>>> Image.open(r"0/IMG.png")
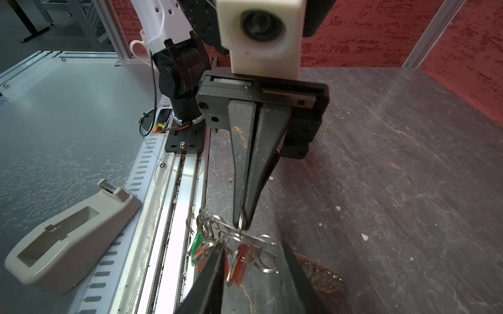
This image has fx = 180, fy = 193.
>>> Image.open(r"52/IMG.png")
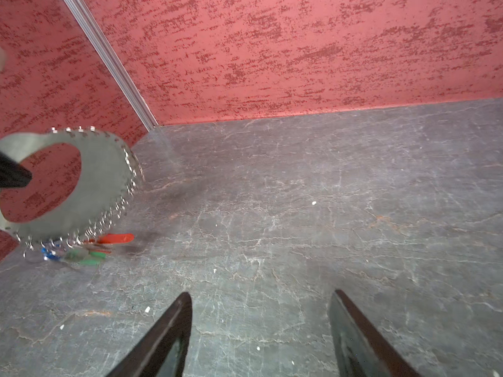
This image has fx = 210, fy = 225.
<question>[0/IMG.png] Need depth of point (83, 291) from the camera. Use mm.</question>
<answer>204 millimeters</answer>
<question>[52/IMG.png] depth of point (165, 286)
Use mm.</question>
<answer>323 millimeters</answer>
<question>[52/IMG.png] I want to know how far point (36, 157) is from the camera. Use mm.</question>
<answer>585 millimeters</answer>
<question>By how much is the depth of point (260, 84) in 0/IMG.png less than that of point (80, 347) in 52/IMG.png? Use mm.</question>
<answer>163 millimeters</answer>
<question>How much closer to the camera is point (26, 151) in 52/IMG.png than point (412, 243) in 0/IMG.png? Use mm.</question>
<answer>45 millimeters</answer>
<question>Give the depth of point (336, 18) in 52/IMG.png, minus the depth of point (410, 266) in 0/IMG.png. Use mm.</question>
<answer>173 millimeters</answer>
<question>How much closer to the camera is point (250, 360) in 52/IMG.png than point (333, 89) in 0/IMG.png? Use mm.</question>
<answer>282 millimeters</answer>
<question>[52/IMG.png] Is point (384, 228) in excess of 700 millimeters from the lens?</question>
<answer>no</answer>
